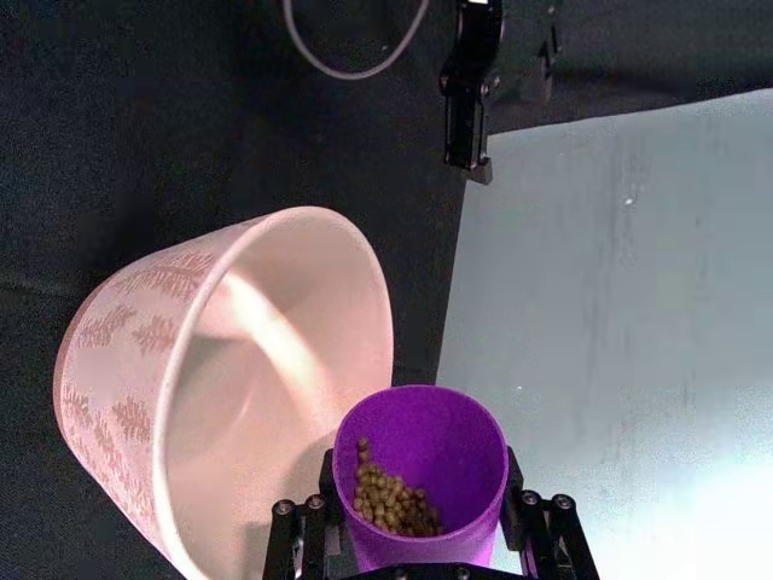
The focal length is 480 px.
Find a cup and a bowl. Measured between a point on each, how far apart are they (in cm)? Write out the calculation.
Cup: at (419, 448), depth ≈ 17.0 cm
Bowl: at (362, 259), depth ≈ 20.4 cm
Offset across the image ≈ 7.3 cm
Depth offset = 20.4 − 17.0 = 3.4 cm
Distance = √(offset across the image² + depth offset²) = √(7.3² + 3.4²) = 8.1 cm
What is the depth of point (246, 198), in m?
0.240
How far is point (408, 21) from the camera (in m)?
0.393
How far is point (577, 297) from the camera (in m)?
0.761
